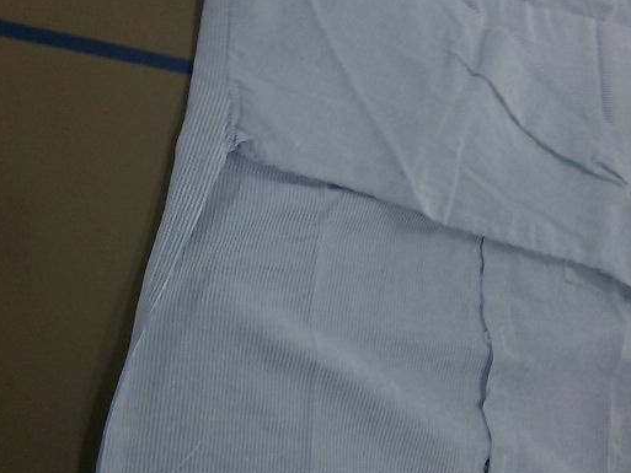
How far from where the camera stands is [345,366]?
0.305 m

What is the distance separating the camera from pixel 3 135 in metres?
0.252

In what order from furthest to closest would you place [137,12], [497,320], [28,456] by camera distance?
1. [497,320]
2. [137,12]
3. [28,456]

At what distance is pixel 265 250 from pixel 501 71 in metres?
0.192

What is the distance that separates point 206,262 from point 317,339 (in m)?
0.072

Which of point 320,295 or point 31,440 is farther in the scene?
point 320,295

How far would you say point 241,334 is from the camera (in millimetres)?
284

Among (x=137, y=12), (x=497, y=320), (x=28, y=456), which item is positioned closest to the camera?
(x=28, y=456)

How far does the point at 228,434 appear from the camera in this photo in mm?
281

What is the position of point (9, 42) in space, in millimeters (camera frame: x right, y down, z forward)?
(-140, -89, 254)

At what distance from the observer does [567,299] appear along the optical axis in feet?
1.238

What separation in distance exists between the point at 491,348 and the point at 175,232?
0.659ft

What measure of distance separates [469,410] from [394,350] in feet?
0.210

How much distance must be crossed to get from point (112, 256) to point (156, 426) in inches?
3.32

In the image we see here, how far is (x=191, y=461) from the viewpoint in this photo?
275 millimetres

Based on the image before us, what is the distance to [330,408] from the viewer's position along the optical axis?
0.301 m

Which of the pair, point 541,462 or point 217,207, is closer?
point 217,207

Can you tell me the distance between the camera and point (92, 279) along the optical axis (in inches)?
10.43

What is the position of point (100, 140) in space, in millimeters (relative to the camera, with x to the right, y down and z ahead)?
(-102, -46, 268)

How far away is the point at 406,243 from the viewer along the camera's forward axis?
331 mm

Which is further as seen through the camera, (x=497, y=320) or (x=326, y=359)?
(x=497, y=320)

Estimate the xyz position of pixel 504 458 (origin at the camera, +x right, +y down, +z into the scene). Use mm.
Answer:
(113, 134, 349)

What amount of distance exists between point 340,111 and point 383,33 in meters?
0.055
